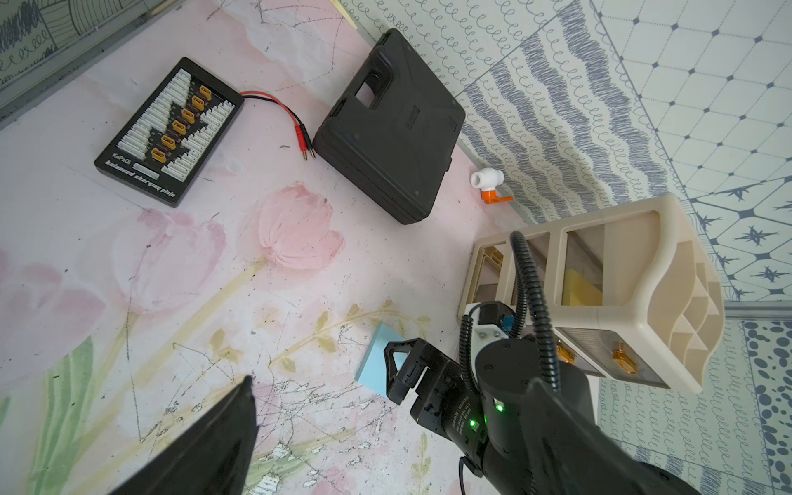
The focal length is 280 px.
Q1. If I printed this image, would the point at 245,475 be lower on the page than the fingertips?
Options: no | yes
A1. yes

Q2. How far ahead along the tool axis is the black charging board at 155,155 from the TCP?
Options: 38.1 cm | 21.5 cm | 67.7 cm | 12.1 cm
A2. 21.5 cm

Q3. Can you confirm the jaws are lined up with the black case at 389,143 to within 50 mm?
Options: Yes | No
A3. Yes

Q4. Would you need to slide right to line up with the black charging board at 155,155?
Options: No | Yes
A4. No

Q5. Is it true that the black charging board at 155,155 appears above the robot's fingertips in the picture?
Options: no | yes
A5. yes

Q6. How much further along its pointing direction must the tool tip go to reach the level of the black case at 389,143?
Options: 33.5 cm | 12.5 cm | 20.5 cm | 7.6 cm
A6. 33.5 cm

